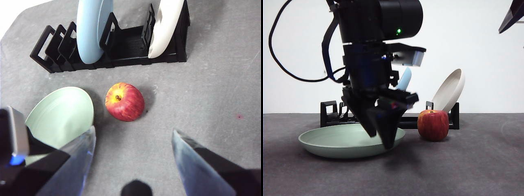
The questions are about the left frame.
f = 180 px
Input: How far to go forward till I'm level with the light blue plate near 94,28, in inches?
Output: about 10.3 inches
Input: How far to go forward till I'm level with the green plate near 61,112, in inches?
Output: about 11.6 inches
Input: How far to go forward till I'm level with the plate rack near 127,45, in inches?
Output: about 14.7 inches
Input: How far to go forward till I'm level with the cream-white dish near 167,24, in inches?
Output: about 7.5 inches
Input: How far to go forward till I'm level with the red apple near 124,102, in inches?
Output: about 7.0 inches
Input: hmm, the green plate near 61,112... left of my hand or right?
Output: left
